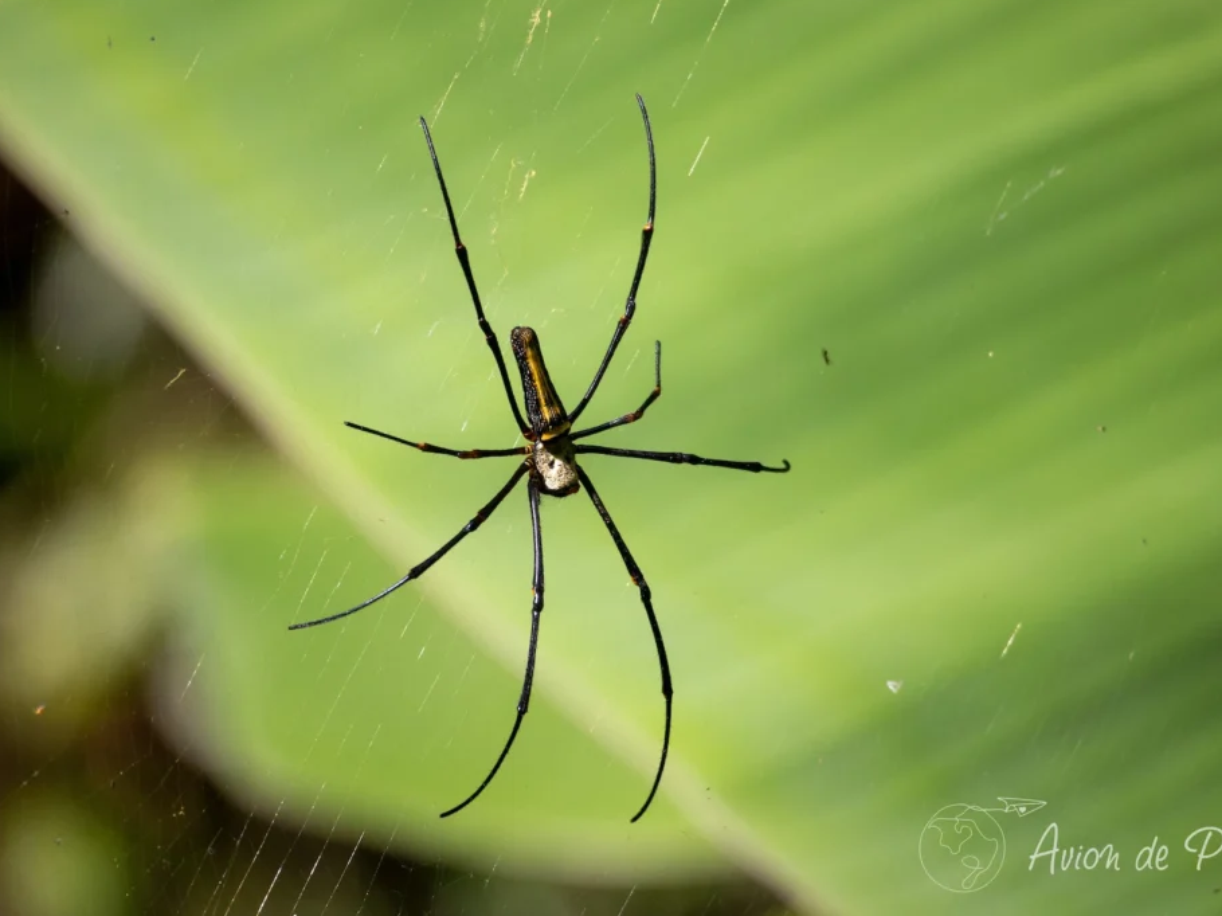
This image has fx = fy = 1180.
- Find the depth of the spider located at (552,457). Answer in centimeters.
- 24.9 cm
- Report the depth value at the spot at (837,631). Answer in centimeters.
- 20.7 cm
- Please report the distance between the lens and the spot at (247,328). Answer in centimeters.
- 19.1 cm
- Compute the norm of the vector from the spider located at (552,457) to the spot at (837,631). Answer in centimeters.
- 7.1 cm
